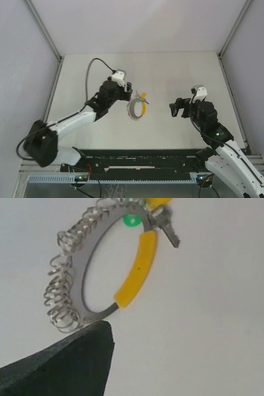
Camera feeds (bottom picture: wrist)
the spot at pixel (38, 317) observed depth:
42.9 cm.
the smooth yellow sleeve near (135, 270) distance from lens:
39.6 cm.
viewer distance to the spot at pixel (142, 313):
37.8 cm.
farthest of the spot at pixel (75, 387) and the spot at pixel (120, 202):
The spot at pixel (120, 202).
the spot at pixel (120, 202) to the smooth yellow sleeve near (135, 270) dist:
8.3 cm.
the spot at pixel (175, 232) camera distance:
39.0 cm.
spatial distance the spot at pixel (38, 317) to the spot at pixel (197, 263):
17.1 cm.
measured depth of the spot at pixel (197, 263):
36.8 cm.
